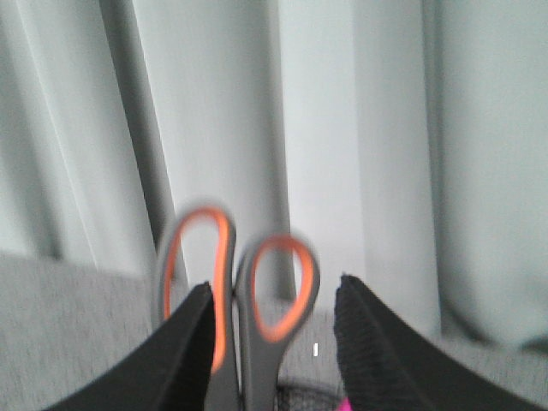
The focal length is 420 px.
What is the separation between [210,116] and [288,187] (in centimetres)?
9.4

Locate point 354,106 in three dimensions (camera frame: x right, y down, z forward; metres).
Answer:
(0.056, -0.065, 0.305)

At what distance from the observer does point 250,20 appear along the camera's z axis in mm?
346

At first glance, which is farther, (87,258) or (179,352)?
(87,258)

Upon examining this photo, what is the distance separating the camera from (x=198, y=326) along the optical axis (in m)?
0.09

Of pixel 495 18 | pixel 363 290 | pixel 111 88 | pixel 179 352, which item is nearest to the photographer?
pixel 179 352

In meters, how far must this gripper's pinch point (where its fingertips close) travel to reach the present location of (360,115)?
0.22

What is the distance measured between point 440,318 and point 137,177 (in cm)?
32.2

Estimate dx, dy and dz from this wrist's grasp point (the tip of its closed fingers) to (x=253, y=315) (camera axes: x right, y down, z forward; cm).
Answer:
(-1.1, 2.1, 7.1)

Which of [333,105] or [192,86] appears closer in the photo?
[333,105]

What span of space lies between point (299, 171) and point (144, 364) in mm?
292

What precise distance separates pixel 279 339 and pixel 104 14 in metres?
0.34

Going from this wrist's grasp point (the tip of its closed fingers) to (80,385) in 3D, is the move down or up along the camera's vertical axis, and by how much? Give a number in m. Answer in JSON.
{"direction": "down", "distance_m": 0.110}

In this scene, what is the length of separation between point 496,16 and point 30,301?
47.3 cm

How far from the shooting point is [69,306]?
408 mm

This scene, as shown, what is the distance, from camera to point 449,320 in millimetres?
390

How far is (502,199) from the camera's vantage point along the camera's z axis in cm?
33.7

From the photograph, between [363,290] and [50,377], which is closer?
[363,290]

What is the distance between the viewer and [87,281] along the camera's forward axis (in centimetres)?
44.9

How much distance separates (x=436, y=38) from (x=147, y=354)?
1.002 feet

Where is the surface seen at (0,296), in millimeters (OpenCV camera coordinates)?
(-280, 101, 427)

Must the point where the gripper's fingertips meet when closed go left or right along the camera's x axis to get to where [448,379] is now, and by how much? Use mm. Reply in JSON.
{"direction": "right", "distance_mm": 26}

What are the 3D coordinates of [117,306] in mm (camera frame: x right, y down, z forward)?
(-154, 106, 406)

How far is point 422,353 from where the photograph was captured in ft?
0.24

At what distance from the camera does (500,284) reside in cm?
36.5

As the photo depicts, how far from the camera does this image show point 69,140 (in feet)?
1.31

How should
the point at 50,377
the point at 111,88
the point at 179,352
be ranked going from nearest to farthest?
the point at 179,352 < the point at 50,377 < the point at 111,88
